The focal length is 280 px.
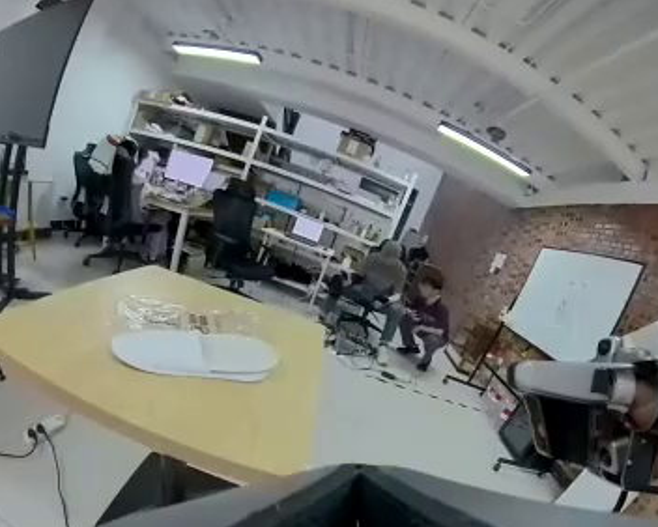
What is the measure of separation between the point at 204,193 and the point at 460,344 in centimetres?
388.9

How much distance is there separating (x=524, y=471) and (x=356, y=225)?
320.4 cm

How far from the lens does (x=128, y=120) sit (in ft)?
11.116

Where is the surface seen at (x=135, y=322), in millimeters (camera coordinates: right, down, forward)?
(-401, 104, 519)

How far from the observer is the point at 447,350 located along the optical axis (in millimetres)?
3658

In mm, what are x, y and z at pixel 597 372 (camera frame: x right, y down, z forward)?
(220, 77, 161)

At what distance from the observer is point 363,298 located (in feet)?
9.369

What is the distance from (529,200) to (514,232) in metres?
0.532

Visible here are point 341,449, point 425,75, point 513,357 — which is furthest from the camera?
point 425,75

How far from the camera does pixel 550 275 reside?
85.09 inches

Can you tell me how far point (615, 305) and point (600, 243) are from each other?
1146 millimetres

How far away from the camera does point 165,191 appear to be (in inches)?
114.75

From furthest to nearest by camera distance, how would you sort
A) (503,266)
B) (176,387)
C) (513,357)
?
1. (503,266)
2. (513,357)
3. (176,387)

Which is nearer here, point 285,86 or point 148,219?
point 148,219

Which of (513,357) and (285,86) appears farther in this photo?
(285,86)

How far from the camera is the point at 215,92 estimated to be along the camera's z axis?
165.30 inches

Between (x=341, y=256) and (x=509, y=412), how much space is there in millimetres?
2651

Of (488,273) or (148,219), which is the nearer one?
(148,219)

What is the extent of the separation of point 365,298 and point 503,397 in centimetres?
167.6

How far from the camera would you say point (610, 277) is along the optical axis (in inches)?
60.13

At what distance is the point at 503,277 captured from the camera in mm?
3565

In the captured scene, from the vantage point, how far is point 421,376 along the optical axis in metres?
2.576

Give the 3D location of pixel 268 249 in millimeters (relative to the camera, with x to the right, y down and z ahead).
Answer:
(-603, -148, 2843)
